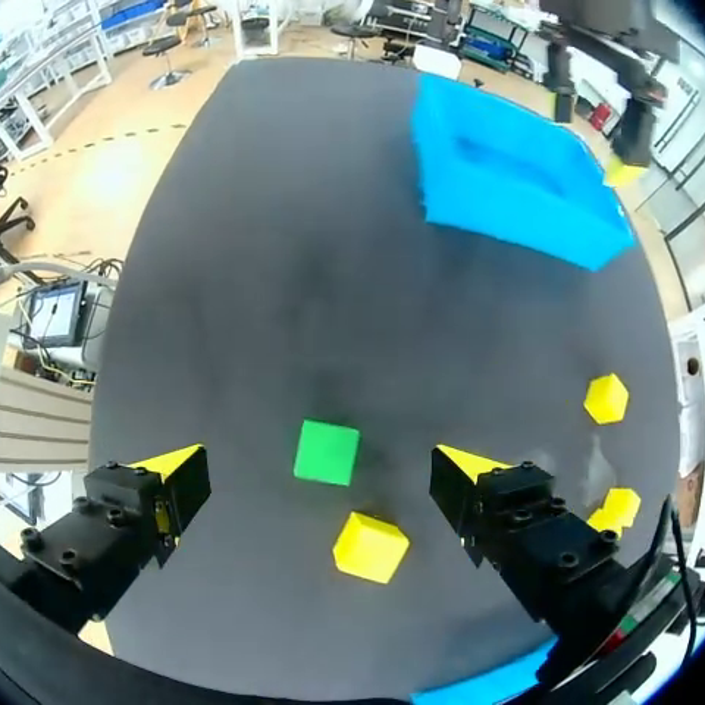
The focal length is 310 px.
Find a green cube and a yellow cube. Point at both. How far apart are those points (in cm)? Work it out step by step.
Green cube: pixel (326, 453), depth ≈ 15.0 cm
Yellow cube: pixel (369, 545), depth ≈ 13.6 cm
Difference across the image ≈ 5.5 cm
Depth difference = 15.0 − 13.6 = 1.4 cm
Straight-line distance = √(difference across the image² + depth difference²) = √(5.5² + 1.4²) = 5.7 cm
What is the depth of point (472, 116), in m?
0.255
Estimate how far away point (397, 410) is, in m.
0.186
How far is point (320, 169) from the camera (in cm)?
24.0
